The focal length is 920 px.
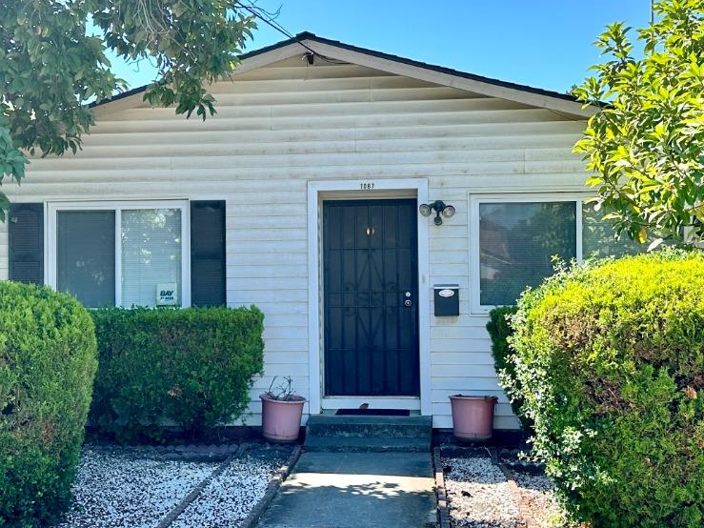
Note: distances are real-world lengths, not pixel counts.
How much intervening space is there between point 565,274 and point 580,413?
54.3 inches

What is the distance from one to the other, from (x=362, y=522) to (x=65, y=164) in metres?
5.10

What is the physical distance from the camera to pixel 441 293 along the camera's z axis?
872 centimetres

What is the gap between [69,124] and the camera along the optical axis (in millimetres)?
8428

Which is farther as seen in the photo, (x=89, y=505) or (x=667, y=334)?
(x=89, y=505)

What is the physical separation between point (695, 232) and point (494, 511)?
2.62 metres

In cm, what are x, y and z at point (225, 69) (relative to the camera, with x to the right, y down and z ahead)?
(-114, -174, 820)

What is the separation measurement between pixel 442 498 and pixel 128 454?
10.0 feet

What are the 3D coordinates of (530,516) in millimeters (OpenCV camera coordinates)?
(1118, 1592, 5848)

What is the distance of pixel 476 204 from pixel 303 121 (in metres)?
1.86

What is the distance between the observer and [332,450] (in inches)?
324

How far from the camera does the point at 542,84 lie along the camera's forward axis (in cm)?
888

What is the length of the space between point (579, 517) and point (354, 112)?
16.5 feet

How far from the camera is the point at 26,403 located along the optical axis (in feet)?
17.1

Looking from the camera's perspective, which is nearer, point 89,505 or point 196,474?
point 89,505

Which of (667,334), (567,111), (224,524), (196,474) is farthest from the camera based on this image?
(567,111)

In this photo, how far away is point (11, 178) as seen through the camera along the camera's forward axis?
28.1ft

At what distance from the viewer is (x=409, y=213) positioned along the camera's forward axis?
30.0ft

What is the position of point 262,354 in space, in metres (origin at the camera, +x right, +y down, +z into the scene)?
(-0.85, 0.85, 8.64)

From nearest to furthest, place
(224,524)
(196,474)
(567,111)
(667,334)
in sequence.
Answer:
1. (667,334)
2. (224,524)
3. (196,474)
4. (567,111)

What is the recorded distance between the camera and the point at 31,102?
8.24 m

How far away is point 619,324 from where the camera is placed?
4638 millimetres
